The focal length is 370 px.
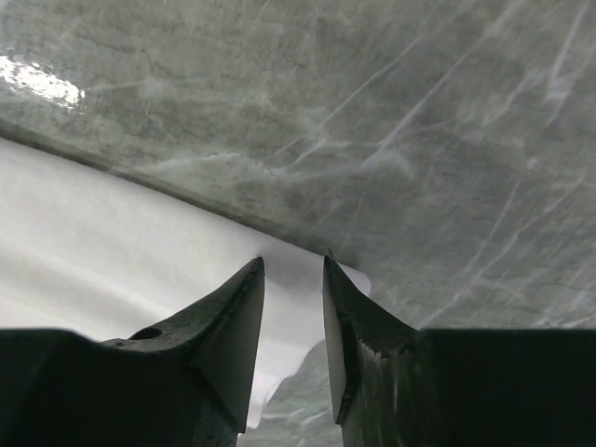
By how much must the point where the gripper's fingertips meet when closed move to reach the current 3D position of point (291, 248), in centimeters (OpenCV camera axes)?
(-0.1, -0.7, 1.4)

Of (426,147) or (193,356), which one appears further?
(426,147)

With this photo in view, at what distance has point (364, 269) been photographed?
0.591 ft

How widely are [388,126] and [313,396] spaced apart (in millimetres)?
181

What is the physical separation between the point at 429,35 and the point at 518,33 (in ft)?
0.11

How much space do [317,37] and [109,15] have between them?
6.2 cm

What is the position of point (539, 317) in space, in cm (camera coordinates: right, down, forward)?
(14.8, 6.0, 22.9)

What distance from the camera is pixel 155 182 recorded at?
13.7cm

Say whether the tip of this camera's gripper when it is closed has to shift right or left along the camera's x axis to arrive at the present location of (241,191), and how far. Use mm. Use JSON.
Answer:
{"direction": "left", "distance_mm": 20}

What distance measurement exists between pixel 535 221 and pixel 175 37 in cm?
17.8

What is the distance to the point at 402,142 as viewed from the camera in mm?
144

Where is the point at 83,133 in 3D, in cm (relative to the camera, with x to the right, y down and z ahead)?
(-7.5, -3.0, 12.3)

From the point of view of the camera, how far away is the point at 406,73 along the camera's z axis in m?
0.13

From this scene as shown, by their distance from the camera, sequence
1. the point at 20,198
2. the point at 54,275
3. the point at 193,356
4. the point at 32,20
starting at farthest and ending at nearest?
the point at 54,275, the point at 20,198, the point at 32,20, the point at 193,356

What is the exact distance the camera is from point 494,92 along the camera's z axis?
0.14 m

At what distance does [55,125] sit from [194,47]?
5.3 cm

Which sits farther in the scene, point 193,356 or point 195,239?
point 195,239

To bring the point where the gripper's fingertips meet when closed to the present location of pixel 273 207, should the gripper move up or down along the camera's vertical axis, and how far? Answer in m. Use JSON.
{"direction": "up", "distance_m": 0.024}

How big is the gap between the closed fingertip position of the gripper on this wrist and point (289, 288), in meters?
0.03

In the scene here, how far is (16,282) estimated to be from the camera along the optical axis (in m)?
0.15

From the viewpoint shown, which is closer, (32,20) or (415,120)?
(32,20)

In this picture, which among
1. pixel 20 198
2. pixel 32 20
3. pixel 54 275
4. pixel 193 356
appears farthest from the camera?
pixel 54 275

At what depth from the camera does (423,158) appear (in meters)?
0.15

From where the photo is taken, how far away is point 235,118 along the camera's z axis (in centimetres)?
12.8

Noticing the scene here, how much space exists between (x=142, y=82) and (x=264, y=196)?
0.193 ft

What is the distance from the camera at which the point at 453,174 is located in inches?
6.18

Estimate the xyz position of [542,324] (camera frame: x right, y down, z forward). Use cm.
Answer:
(15.3, 6.6, 23.4)
